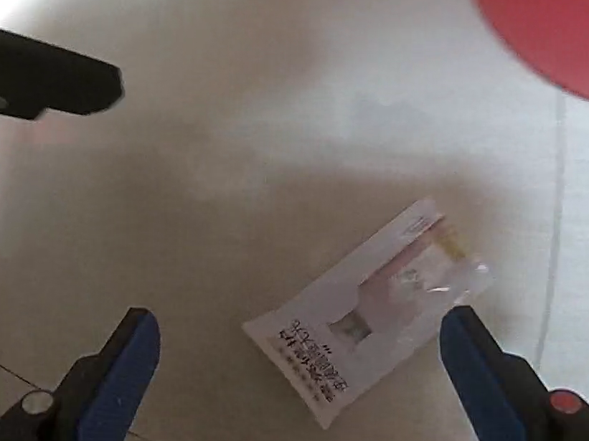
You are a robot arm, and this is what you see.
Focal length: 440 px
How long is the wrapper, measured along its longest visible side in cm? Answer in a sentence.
I'd put the wrapper at 10.3 centimeters.
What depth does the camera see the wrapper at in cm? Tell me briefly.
About 19.4 centimeters.
